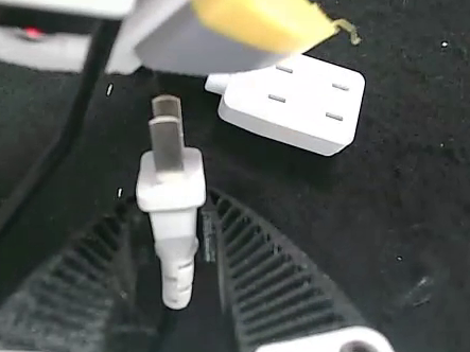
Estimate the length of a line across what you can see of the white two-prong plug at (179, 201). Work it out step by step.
True size ≈ 1.6 cm
Edges: (137, 201), (205, 201)
Apparent size = 205 - 137 = 68 px
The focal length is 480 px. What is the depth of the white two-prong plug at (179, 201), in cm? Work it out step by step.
Distance = focal length × true size / apparent size = 480 × 1.6 / 68 = 11.3 cm
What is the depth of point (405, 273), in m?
0.18
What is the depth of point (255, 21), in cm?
8.9
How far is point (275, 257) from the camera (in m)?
0.10
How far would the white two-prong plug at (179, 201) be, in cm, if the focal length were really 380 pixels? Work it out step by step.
Distance = focal length × true size / apparent size = 380 × 1.6 / 68 = 8.9 cm
